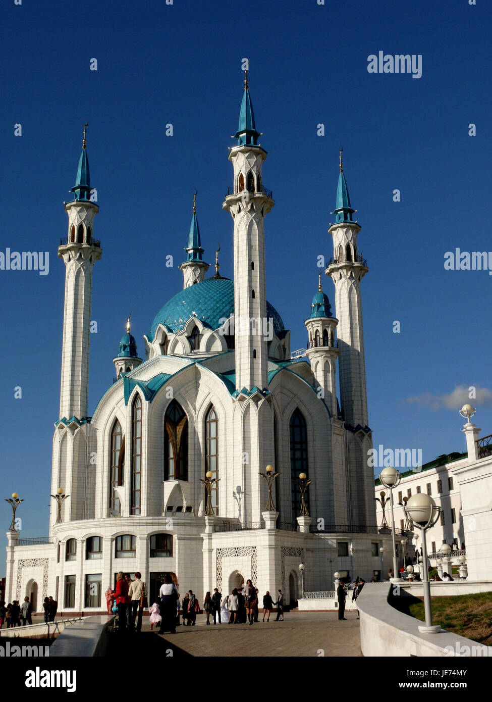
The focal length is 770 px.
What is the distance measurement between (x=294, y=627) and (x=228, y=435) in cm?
2034

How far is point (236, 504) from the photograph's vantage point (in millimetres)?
38281

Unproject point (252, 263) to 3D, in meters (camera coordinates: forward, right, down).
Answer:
(41.59, 0.36, -4.75)

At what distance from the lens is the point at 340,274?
49.4m

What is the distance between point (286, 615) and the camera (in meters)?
29.3

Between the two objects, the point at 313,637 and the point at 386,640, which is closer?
the point at 386,640

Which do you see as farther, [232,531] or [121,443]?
[121,443]

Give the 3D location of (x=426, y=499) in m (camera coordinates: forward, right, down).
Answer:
(12.14, 2.86, 2.35)

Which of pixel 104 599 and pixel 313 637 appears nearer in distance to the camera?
pixel 313 637

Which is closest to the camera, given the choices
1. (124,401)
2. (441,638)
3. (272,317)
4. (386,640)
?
(441,638)

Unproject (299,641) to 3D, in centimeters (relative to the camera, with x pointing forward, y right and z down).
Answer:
(1702, 120, 644)

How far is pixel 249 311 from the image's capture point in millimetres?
40531

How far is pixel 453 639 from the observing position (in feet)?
29.2

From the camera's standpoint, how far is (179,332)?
160ft

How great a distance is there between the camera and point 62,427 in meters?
43.8

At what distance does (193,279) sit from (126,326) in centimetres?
638

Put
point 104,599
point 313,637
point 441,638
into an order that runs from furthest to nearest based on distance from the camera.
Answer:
point 104,599 > point 313,637 > point 441,638

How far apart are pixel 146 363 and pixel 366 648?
35091 mm

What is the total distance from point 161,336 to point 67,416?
29.5ft

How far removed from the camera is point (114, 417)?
43.6 m

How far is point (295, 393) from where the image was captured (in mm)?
43938

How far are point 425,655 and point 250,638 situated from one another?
1009cm

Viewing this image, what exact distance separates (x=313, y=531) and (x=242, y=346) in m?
10.8
